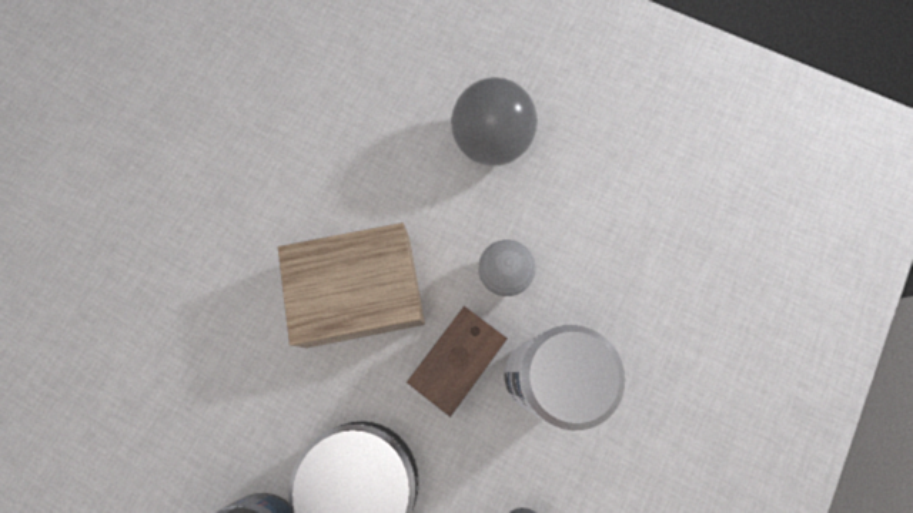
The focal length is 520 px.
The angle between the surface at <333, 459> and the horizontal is 0 deg.
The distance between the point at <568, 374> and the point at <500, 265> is 12.2 cm.
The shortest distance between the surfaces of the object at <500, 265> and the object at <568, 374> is 3.5 cm.
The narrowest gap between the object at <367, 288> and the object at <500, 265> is 4.7 cm.
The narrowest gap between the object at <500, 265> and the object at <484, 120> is 5.9 cm.
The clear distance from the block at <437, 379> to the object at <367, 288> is 1.8 cm.
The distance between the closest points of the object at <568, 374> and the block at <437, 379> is 0.9 cm.
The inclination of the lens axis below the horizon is 77 deg.
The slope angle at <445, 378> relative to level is 0 deg.
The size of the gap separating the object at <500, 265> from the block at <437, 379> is 2.3 cm.
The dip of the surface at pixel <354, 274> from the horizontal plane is 0 deg.
